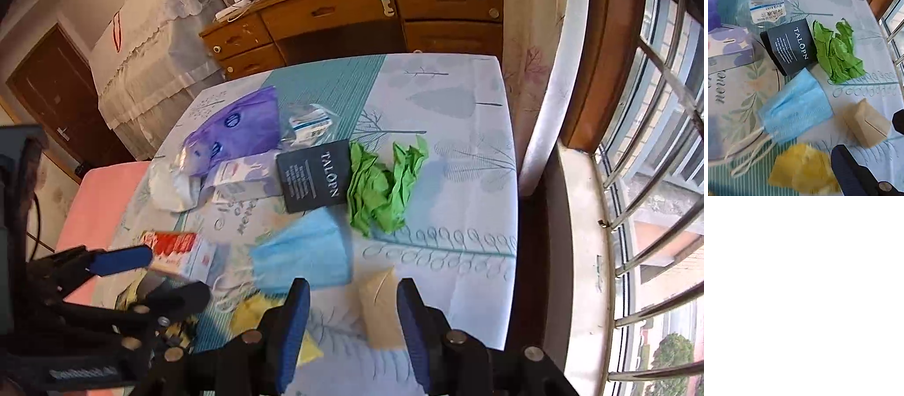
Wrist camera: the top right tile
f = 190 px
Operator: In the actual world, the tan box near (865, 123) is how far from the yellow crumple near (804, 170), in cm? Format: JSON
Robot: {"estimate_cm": 10.0}
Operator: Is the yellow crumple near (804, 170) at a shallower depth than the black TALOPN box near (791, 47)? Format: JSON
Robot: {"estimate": true}
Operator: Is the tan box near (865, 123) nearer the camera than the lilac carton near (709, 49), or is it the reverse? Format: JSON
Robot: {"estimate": "lilac carton"}
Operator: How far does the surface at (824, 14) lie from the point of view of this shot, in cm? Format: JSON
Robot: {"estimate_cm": 29.8}
